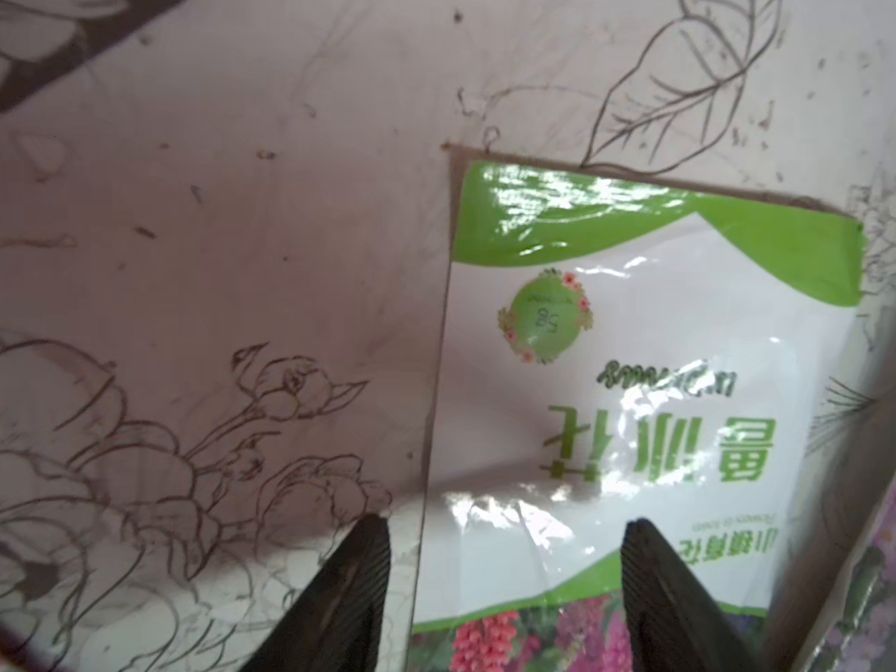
how much the gripper must go left-right, up-down and front-back for touching the green-and-white bag at column 643, row 374? Right 0.032 m, up 0.020 m and forward 0.026 m
